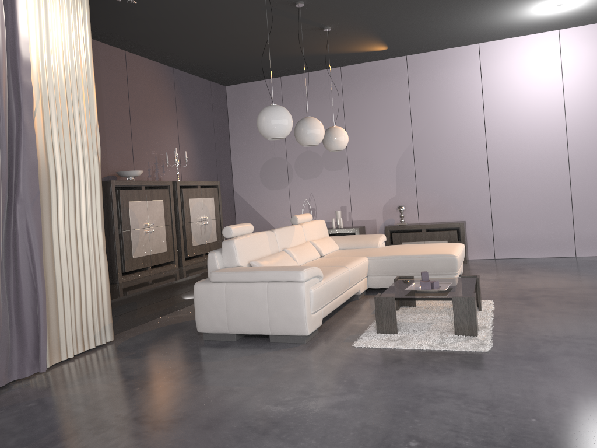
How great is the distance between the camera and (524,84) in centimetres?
696

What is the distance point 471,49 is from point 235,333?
17.6 ft

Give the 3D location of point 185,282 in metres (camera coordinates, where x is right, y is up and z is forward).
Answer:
(-1.18, -0.88, 5.42)

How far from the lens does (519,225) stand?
7033 millimetres

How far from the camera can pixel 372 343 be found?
353 centimetres

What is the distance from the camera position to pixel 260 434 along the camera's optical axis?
231 cm

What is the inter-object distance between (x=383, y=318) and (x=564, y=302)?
5.67 ft

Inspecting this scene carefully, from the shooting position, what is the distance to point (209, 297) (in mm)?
3940

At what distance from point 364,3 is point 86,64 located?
284cm

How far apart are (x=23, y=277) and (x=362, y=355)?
2.23m

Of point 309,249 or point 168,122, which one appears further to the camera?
point 168,122

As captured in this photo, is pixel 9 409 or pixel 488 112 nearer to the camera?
pixel 9 409

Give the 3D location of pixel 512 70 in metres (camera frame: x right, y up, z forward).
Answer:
(2.91, 1.73, 7.01)

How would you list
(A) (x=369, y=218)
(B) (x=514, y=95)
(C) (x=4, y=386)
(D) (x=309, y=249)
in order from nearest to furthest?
(C) (x=4, y=386) → (D) (x=309, y=249) → (B) (x=514, y=95) → (A) (x=369, y=218)

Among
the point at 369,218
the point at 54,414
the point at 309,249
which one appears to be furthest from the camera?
the point at 369,218

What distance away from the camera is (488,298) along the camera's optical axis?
4711mm

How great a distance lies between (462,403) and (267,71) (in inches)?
245

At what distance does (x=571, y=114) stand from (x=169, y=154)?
17.6ft

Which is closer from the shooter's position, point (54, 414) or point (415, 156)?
point (54, 414)

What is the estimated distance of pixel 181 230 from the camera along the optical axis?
6452 mm

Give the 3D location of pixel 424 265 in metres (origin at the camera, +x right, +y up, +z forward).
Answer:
(1.25, -0.67, 5.13)

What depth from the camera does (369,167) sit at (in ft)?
25.5

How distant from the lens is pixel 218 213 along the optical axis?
7304 mm
